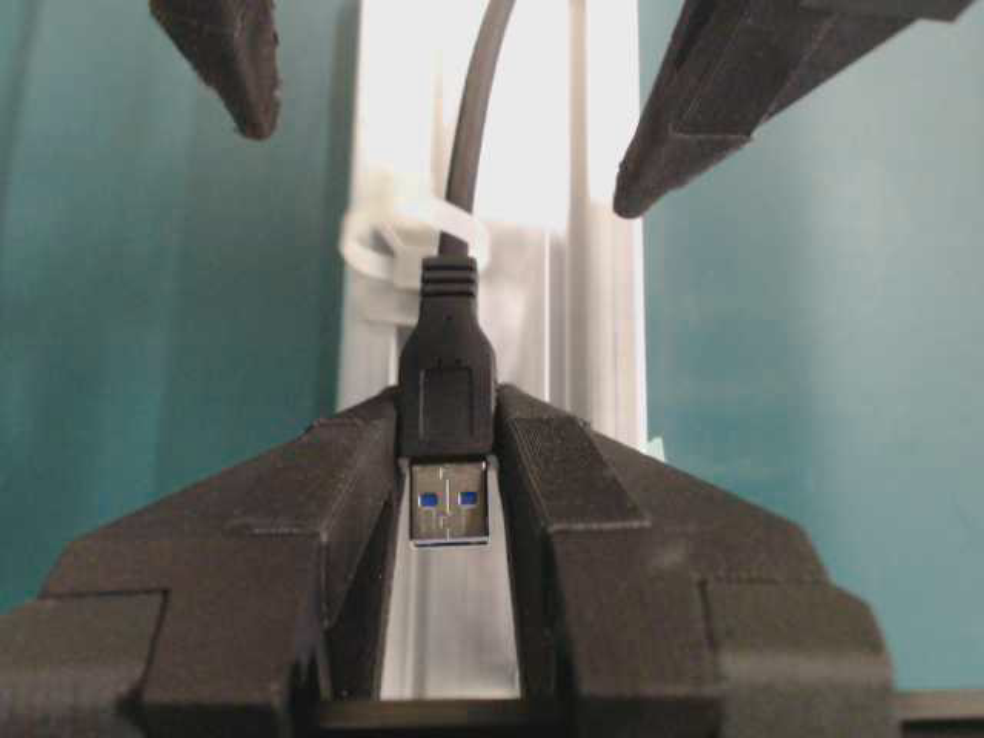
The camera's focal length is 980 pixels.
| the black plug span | 35 millimetres |
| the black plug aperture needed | 15 millimetres |
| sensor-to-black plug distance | 159 millimetres |
